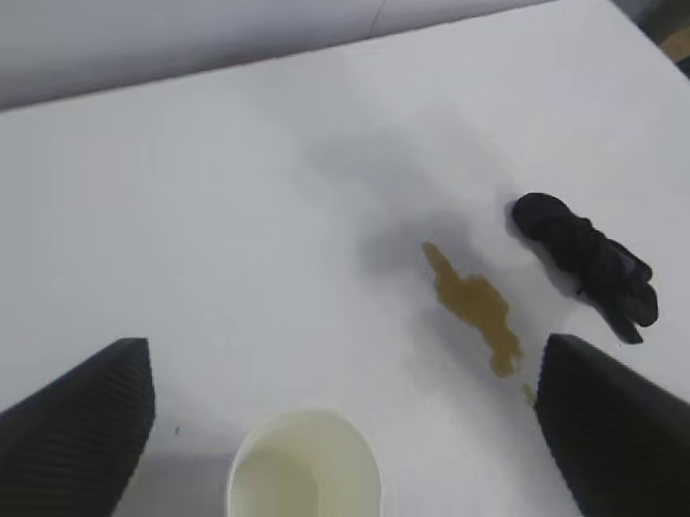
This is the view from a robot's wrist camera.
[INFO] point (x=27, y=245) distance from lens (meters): 0.327
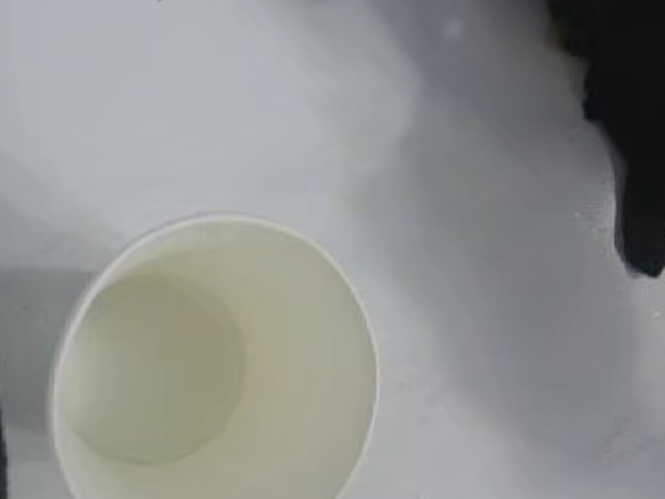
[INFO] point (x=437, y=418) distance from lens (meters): 0.324
